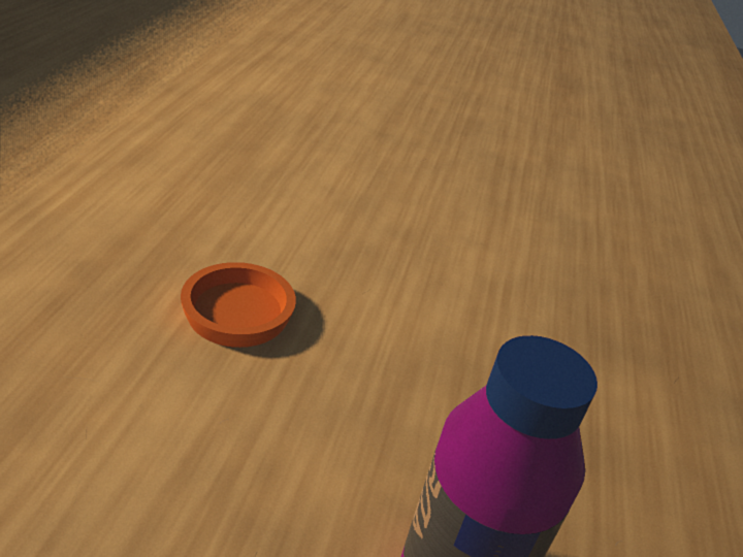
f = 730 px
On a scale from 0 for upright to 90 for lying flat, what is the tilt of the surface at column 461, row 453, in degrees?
24°

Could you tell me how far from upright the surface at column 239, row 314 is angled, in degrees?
90°

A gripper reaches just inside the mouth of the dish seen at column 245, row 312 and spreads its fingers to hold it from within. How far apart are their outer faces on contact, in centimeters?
5cm

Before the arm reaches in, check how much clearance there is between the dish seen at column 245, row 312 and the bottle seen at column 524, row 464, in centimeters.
13cm

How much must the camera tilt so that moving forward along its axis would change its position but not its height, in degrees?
36°

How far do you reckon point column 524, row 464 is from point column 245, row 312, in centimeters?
21cm

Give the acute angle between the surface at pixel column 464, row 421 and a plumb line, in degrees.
24°

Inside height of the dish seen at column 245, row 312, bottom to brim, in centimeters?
1cm

